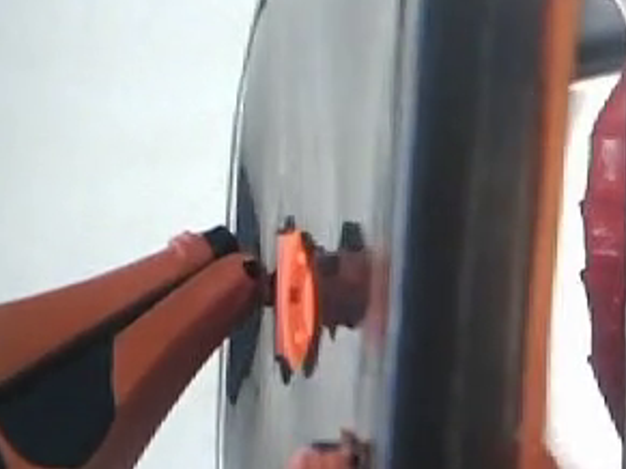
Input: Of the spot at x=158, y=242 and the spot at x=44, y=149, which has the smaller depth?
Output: spot at x=158, y=242
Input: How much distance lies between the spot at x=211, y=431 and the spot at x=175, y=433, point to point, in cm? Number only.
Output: 2.7
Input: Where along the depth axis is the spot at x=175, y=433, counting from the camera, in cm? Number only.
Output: 42.7
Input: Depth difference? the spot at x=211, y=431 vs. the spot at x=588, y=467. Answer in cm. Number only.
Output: 15.0
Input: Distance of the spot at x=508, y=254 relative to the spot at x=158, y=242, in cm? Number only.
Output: 38.8
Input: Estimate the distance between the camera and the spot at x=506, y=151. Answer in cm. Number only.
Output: 6.8
